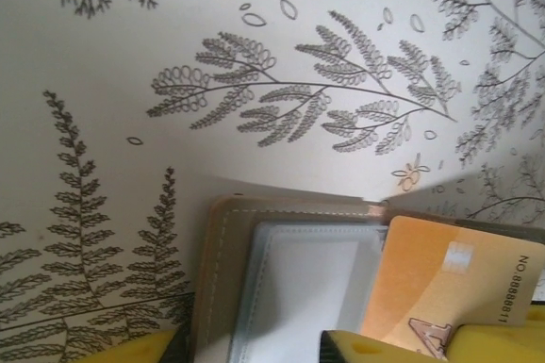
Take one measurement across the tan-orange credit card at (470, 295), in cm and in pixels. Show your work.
Actual size ≈ 5.2 cm
Opposite edges: (378, 270), (526, 311)
Apparent size = √((526 - 378)² + (311 - 270)²) = 154 px
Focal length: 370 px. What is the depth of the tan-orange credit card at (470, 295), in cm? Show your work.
Depth = focal length × actual size / apparent size = 370 × 5.2 / 154 = 12.5 cm
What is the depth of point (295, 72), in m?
0.095
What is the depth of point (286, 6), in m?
0.088
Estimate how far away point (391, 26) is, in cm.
10.6
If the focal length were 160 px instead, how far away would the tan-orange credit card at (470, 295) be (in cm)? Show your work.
Depth = focal length × actual size / apparent size = 160 × 5.2 / 154 = 5.4 cm
